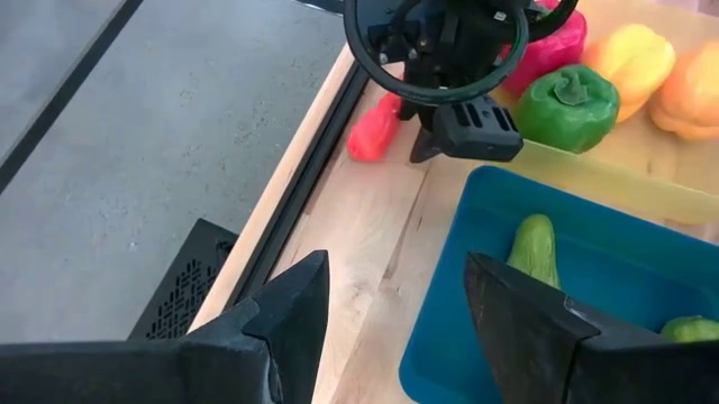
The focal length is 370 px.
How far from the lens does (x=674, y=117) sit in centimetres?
34.8

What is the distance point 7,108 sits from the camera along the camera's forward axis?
57.78 inches

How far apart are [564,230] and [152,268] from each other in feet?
4.170

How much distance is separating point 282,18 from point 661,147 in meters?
1.556

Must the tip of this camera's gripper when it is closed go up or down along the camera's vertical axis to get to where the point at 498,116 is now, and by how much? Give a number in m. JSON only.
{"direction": "up", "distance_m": 0.080}

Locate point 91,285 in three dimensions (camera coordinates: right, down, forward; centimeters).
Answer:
(-91.3, 26.9, 121.0)

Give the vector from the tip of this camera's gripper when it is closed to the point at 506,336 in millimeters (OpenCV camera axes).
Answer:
(22, 10, -30)

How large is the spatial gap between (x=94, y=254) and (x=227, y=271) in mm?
1213

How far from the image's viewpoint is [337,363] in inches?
12.38

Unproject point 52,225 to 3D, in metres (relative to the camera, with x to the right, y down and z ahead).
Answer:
(-1.114, 0.069, 1.289)

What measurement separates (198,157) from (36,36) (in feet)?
3.383

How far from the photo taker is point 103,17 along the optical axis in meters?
1.616

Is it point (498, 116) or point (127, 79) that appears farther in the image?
point (127, 79)

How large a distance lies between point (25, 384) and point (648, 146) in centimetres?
47.3

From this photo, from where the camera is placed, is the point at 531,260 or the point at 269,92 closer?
the point at 531,260

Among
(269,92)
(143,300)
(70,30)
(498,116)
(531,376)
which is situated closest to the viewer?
(531,376)

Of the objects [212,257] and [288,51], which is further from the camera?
[288,51]

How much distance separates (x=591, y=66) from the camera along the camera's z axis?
330mm

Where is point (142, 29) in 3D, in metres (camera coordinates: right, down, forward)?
(-0.972, -0.775, 1.583)

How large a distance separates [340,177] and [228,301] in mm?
156

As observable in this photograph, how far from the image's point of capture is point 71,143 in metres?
1.401

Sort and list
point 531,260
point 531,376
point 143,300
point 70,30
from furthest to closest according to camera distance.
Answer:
point 70,30 > point 143,300 > point 531,260 > point 531,376

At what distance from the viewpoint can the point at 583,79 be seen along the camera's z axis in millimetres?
314

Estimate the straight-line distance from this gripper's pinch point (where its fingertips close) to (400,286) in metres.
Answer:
0.232

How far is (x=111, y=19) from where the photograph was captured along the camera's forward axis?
160.4 centimetres

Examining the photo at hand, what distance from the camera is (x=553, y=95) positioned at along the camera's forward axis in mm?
312

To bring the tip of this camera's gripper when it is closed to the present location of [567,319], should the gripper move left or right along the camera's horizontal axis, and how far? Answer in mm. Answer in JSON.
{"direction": "right", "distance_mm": 27}
